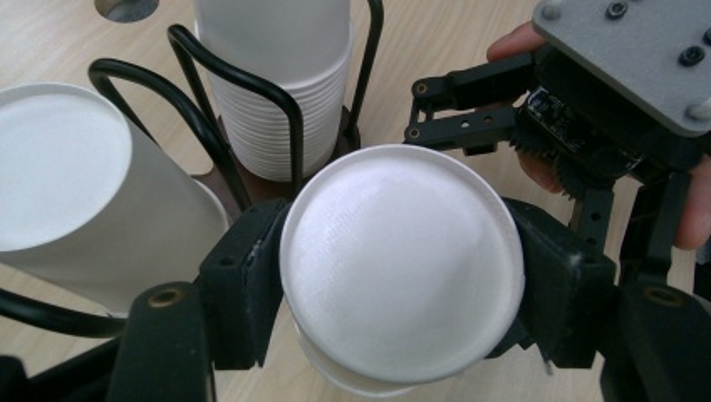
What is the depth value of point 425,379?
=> 7.3 centimetres.
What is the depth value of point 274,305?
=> 8.6 centimetres.
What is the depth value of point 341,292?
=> 7.9 centimetres.
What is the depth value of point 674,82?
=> 9.2 centimetres.
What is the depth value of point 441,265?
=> 8.1 centimetres.
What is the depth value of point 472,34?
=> 34.6 centimetres.
